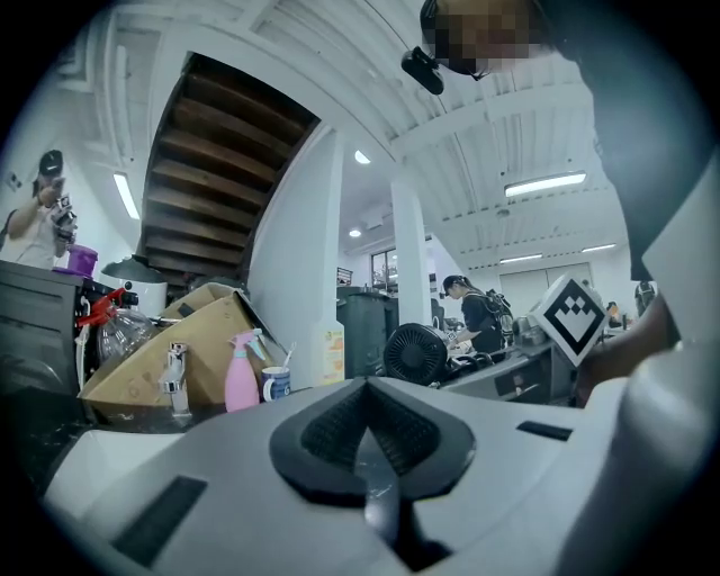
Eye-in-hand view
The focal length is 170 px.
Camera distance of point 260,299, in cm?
156.3 centimeters

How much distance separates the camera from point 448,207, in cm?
249.2 centimeters

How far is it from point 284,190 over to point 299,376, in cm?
189.8 centimeters

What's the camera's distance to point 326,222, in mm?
957 millimeters

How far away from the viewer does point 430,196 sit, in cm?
225.2 centimeters

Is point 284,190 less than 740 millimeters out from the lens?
no

